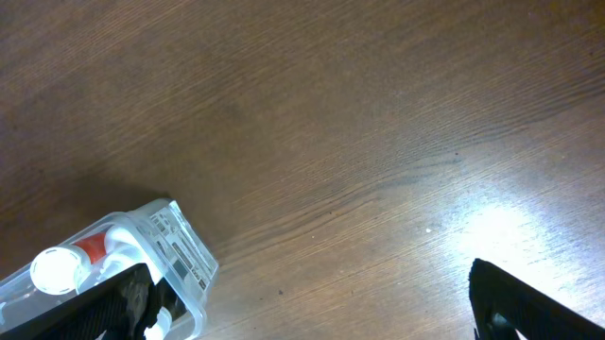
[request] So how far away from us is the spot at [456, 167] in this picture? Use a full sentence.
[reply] The spot at [456, 167] lies at roughly 33.5 cm from the camera.
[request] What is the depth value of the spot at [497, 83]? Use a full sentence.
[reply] From the viewpoint of this photo, the spot at [497, 83] is 31.7 cm away.
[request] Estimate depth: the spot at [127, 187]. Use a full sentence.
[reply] The scene depth at the spot at [127, 187] is 34.9 cm.
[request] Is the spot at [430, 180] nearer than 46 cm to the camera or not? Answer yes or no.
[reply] Yes.
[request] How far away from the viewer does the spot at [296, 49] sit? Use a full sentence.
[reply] The spot at [296, 49] appears at a camera distance of 31.6 cm.
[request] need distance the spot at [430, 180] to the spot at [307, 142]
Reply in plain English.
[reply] Straight-line distance, the spot at [430, 180] to the spot at [307, 142]: 14.3 cm.
